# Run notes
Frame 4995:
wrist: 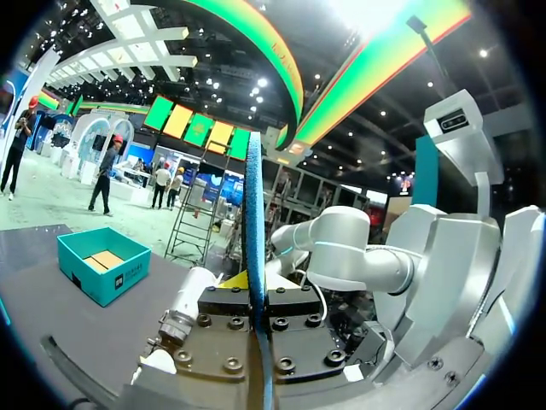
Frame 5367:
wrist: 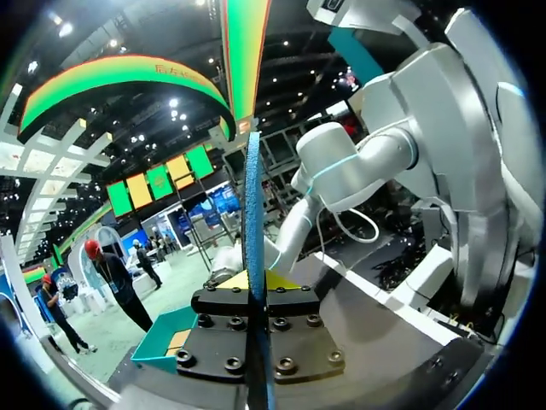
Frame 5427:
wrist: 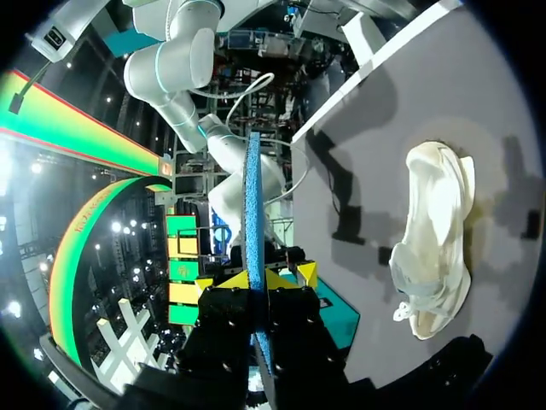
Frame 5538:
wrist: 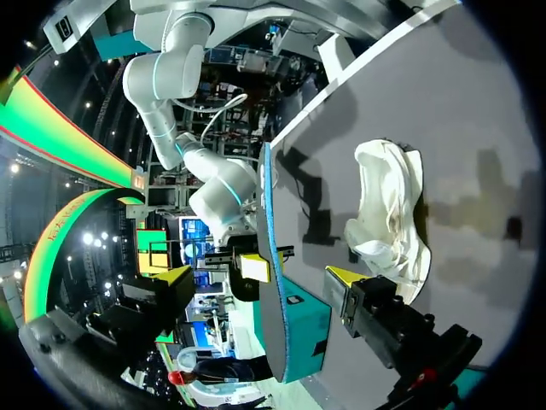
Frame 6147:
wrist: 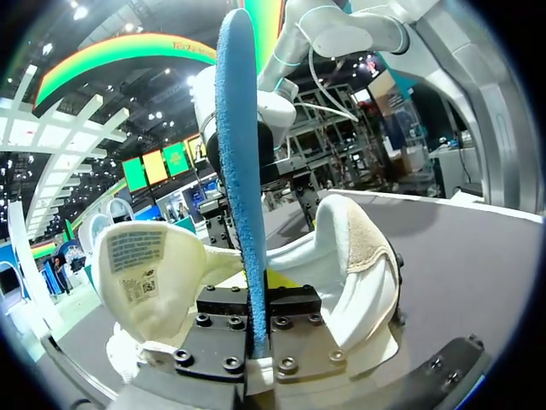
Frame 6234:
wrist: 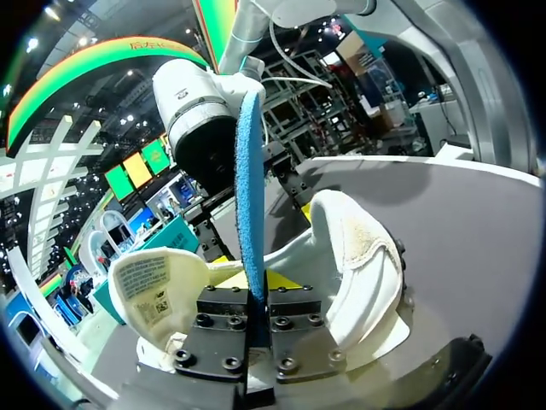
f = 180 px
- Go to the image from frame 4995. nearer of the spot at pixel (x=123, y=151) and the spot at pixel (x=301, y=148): spot at pixel (x=123, y=151)
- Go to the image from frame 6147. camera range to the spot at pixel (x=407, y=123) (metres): 1.47
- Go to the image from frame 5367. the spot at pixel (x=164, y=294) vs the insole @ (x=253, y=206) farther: spot at pixel (x=164, y=294)
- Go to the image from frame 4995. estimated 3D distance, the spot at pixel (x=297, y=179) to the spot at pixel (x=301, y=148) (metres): 4.84
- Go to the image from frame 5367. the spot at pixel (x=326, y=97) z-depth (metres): 6.20
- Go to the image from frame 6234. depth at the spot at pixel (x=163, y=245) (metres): 0.46
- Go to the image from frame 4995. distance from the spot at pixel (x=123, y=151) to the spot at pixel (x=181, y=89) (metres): 3.23
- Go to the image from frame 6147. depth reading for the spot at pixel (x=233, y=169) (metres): 0.06
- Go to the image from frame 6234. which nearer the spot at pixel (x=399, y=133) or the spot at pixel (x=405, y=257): spot at pixel (x=405, y=257)
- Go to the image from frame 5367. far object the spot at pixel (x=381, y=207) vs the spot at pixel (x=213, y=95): spot at pixel (x=213, y=95)
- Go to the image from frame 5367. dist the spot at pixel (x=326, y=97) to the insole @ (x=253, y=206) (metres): 7.91
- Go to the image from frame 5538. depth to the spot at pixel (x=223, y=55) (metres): 1.60
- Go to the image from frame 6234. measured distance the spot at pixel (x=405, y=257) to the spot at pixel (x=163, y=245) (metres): 0.55
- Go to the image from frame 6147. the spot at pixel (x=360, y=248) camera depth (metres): 0.08
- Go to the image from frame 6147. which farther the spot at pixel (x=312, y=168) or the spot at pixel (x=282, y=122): spot at pixel (x=312, y=168)
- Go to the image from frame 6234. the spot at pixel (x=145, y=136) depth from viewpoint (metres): 5.40
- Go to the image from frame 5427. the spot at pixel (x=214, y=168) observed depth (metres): 2.21
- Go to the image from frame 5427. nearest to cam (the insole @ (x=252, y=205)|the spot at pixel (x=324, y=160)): insole @ (x=252, y=205)
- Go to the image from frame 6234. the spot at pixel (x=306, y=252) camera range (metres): 0.12
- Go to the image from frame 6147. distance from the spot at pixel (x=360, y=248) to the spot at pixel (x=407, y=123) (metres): 2.32
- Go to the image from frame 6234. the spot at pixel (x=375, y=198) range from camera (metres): 0.26
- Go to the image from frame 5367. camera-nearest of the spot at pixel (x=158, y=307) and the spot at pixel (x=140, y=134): spot at pixel (x=158, y=307)
